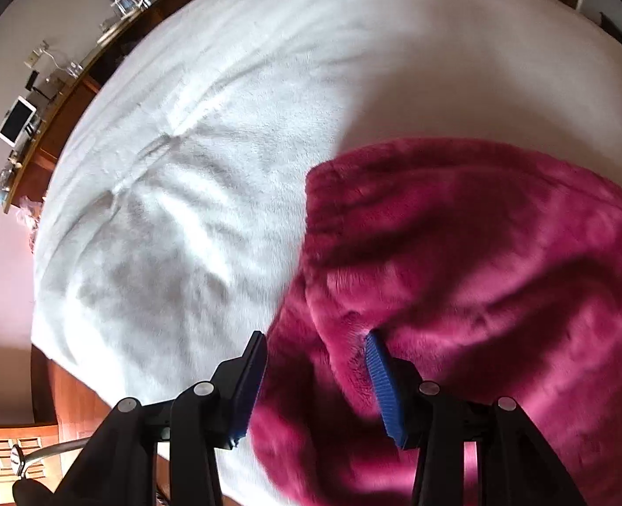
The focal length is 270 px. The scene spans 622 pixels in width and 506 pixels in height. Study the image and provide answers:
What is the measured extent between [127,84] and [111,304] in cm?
30.3

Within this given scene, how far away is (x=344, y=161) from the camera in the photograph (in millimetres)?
133

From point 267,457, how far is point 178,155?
0.904ft

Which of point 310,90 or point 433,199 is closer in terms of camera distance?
point 433,199

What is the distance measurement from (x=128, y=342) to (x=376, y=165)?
0.844 feet

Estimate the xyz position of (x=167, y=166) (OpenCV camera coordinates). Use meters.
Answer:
(-0.151, -0.093, 0.247)

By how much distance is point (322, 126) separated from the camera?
0.653ft

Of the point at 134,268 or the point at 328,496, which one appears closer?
the point at 328,496

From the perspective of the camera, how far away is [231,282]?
20.8cm

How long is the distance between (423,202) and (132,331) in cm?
25.8

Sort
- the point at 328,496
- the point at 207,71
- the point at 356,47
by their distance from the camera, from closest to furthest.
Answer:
the point at 328,496 < the point at 356,47 < the point at 207,71

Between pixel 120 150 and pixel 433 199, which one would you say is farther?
pixel 120 150

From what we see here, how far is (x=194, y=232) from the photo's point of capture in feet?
0.736

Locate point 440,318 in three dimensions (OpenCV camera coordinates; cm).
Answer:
(5.8, 2.9, 10.8)

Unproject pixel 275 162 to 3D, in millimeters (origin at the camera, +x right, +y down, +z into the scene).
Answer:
(-29, -74, 210)

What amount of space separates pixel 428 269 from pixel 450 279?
12mm

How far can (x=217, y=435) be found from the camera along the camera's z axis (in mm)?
60

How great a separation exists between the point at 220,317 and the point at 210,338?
0.019 meters

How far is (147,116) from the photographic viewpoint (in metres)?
0.258

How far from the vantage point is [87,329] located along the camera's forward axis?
219mm

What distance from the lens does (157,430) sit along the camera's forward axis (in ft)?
0.194

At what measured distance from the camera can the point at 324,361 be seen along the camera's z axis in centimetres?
12.9

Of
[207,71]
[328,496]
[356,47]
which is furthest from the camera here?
[207,71]
